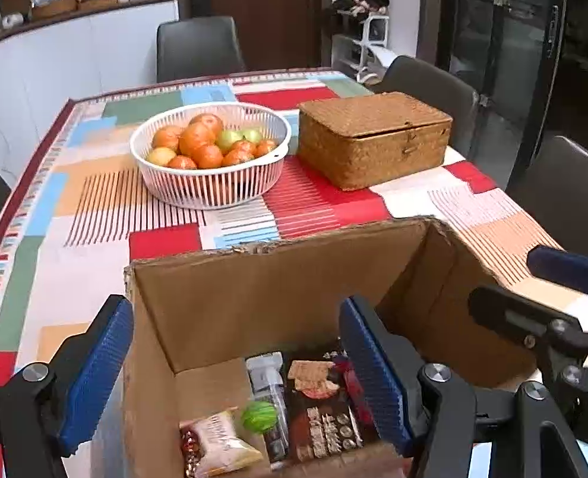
How far is it from the point at (24, 159) over to the point at (44, 318), in centimetres? Digits only. 155.9
Locate an open cardboard box with one point. (277, 278)
Distance, the point at (485, 0) to the wicker box near (375, 138), in centimetres? Digits only. 145.6
